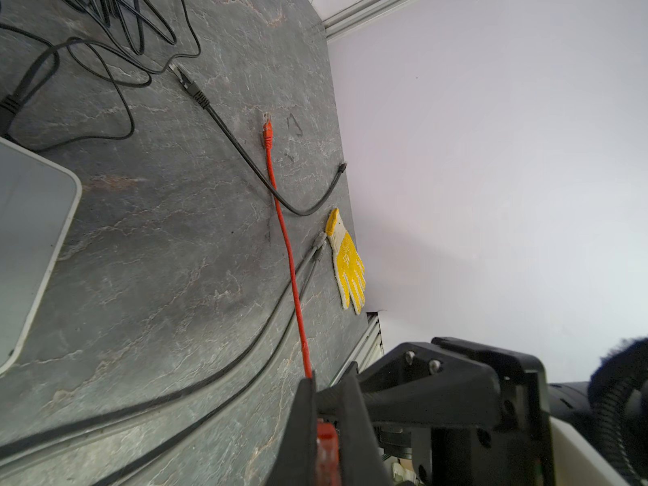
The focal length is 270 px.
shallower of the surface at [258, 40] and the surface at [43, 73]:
the surface at [43, 73]
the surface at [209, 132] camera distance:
28.4 cm
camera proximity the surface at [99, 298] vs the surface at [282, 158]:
the surface at [99, 298]
